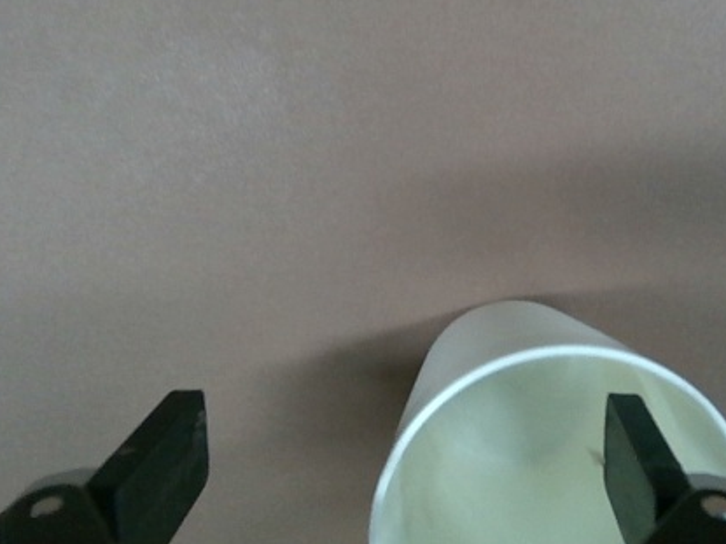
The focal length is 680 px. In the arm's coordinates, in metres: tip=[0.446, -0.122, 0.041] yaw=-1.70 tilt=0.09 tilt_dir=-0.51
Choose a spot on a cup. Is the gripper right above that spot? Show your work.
Cup: at (490, 490)
Going straight down, the gripper lands at: (405, 431)
Error right in the picture ≈ 0.024 m
Error up in the picture ≈ -0.034 m
Picture right, in the arm's axes = (cos(yaw), sin(yaw)) = (cos(-1.70), sin(-1.70)) = (-0.129, -0.992)
Picture up, in the arm's axes = (-sin(yaw), cos(yaw)) = (0.992, -0.129)
Move = error right × picture right + error up × picture up = 0.024 × (-0.129, -0.992) + (-0.034) × (0.992, -0.129) = (-0.037, -0.019) m
Goal = tip + move = (0.446, -0.122) + (-0.037, -0.019) = (0.409, -0.141) m
Distance to move = √((-0.037)² + (-0.019)²) = 0.042 m
Lined up (within 0.02 m)? 0.042 ≥ 0.02, so no
